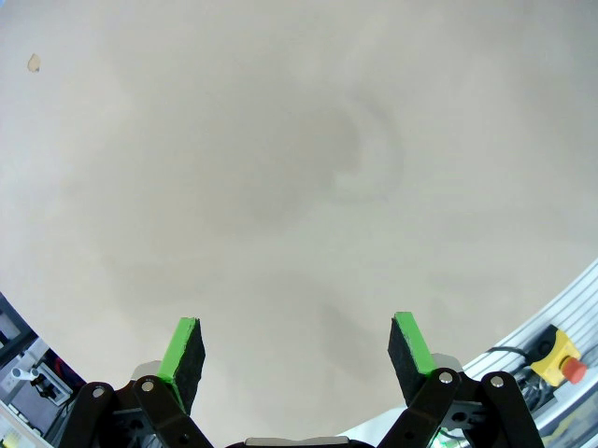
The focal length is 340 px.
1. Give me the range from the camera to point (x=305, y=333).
About 290 millimetres.
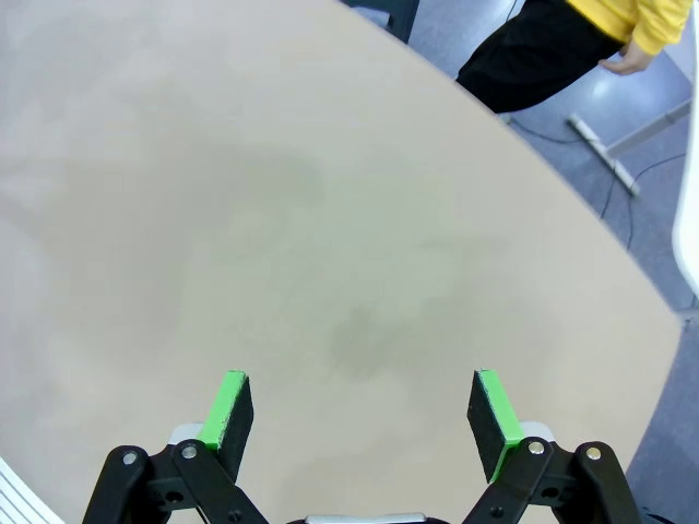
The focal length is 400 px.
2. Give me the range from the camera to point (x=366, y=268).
About 336 millimetres.
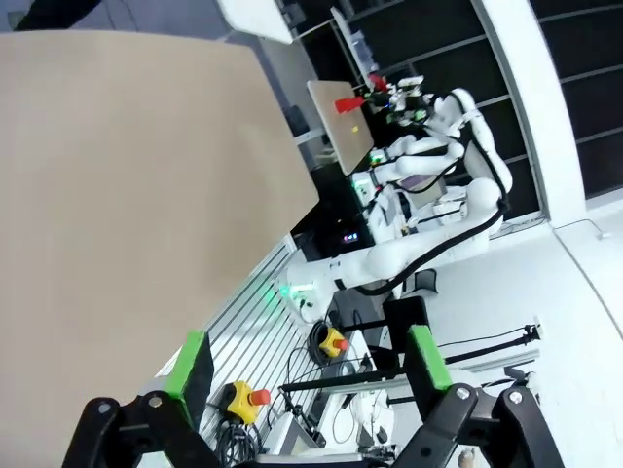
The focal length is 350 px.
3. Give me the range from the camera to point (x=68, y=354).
About 357 millimetres.
